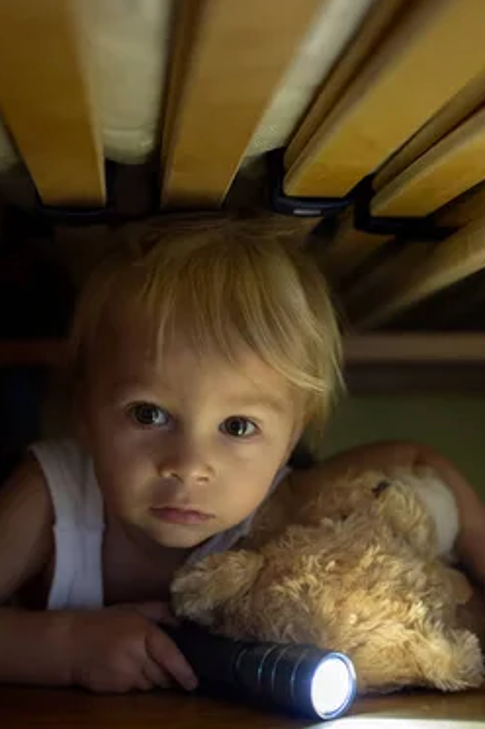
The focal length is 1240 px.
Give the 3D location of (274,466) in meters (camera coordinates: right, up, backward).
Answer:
(0.03, -0.08, -1.00)

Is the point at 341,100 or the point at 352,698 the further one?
the point at 352,698

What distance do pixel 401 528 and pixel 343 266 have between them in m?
0.30

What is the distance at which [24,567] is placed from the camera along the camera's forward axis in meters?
1.04

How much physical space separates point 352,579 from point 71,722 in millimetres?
220

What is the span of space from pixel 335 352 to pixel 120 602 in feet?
0.92

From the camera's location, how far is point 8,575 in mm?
1021

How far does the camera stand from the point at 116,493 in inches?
38.4

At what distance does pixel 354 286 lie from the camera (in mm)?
1291

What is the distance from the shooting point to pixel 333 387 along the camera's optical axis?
1.08m

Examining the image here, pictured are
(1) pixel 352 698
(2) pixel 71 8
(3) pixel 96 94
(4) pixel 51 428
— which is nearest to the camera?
(2) pixel 71 8

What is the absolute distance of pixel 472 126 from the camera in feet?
2.36

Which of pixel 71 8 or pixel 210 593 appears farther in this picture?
pixel 210 593

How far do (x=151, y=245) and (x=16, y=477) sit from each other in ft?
0.79

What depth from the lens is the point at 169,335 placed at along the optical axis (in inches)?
37.7

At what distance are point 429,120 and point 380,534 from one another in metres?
0.34

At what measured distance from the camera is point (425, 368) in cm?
157

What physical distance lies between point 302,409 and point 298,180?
23 centimetres

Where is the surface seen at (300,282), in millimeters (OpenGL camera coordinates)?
(48, 68, -1030)

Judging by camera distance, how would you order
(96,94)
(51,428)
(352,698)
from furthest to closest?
(51,428) → (352,698) → (96,94)

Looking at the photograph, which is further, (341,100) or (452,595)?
(452,595)

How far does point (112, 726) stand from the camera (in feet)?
2.64

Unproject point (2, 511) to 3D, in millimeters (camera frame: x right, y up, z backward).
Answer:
(-200, -123, -1040)
